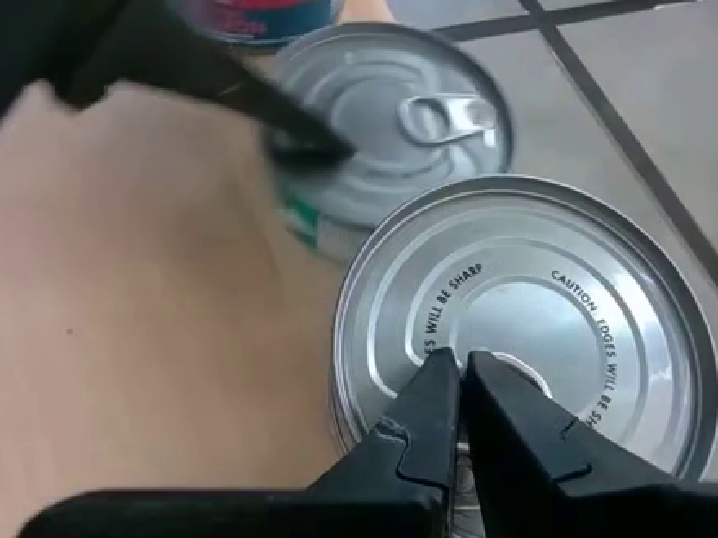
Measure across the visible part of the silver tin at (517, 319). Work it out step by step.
Actual span ≈ 9.0 cm
Edge pixels: (339, 303), (711, 337)
Span in pixels = √((711 − 339)² + (337 − 303)²) = 374 px
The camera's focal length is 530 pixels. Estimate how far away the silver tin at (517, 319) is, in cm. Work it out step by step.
Distance from the camera = focal length × actual span ÷ span in pixels = 530 × 9.0 ÷ 374 = 12.8 cm
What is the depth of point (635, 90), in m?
1.630
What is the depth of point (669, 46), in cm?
173.5
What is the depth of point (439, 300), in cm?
11.9
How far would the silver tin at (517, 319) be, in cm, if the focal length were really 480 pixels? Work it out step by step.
Distance from the camera = focal length × actual span ÷ span in pixels = 480 × 9.0 ÷ 374 = 11.6 cm
